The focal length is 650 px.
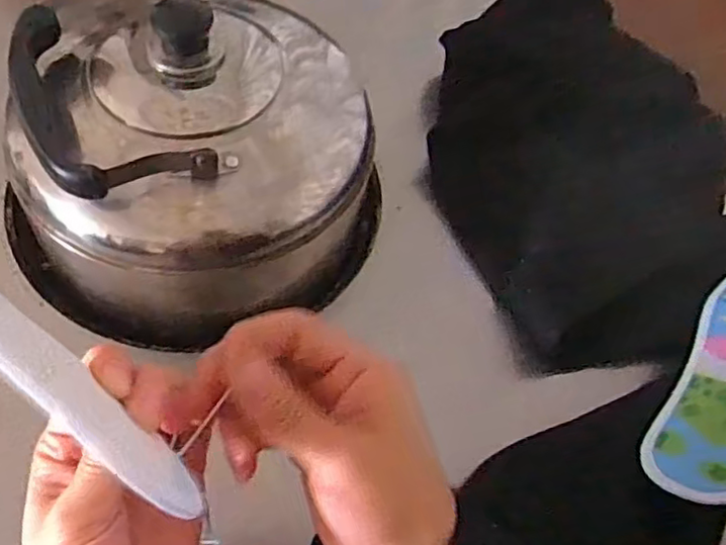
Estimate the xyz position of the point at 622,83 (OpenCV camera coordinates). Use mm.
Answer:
(194, -142, 552)

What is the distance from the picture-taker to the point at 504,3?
0.616 meters

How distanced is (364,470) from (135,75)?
366 mm

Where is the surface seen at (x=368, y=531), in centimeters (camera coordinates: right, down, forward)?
(0.1, 8.9, 21.8)

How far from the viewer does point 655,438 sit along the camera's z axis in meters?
0.417

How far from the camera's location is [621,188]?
531 millimetres

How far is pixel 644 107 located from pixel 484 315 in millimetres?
204

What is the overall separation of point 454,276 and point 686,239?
16.6 centimetres

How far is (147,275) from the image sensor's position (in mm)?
415

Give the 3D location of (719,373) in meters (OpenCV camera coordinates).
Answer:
(0.224, 0.068, 0.447)

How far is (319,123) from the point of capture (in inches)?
17.20

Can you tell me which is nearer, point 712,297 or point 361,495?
point 361,495

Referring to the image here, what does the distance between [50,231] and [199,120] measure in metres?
0.123

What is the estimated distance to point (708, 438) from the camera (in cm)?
40.7

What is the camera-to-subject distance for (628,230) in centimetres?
51.8

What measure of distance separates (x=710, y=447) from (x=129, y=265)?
368mm

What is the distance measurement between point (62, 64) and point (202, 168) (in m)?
0.141

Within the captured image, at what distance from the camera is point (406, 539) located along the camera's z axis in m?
0.218

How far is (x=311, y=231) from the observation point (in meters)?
0.443
